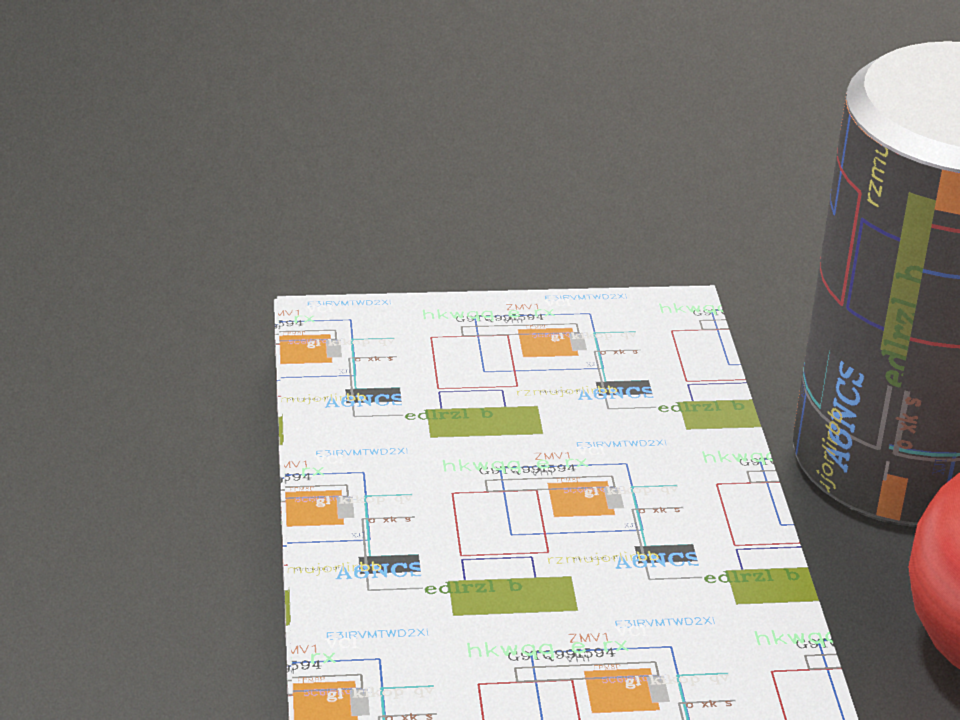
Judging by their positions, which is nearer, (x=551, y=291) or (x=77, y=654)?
(x=77, y=654)

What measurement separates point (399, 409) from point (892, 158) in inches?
6.16

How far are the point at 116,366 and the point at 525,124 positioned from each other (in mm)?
200

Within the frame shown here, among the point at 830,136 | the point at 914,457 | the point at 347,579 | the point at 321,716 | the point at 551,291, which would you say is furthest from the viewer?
the point at 830,136

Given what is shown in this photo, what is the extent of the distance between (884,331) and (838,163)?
46 mm

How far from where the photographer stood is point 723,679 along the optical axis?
0.520m

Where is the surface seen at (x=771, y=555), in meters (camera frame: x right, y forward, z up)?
(0.076, 0.558, -0.051)

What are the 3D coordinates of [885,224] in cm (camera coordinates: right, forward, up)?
(10.4, 54.7, 3.5)

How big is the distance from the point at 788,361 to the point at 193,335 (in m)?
0.185

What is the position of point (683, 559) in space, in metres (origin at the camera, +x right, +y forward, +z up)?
(0.053, 0.555, -0.052)

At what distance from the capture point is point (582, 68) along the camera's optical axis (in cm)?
81.1

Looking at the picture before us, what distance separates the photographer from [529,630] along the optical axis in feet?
1.744

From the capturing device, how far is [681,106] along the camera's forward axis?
0.790 meters

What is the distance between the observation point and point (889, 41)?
0.838m

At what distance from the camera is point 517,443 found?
23.32 inches

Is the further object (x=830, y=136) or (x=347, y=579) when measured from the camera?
(x=830, y=136)

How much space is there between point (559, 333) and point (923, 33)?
28.6 cm

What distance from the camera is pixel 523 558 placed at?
0.553 meters

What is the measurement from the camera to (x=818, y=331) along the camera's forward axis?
58.8 cm

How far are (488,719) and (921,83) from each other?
19.9 centimetres

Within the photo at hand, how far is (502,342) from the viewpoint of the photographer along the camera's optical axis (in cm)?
63.1

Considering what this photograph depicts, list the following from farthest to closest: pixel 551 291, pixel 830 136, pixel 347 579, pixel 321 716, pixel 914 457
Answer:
pixel 830 136 > pixel 551 291 > pixel 914 457 > pixel 347 579 > pixel 321 716
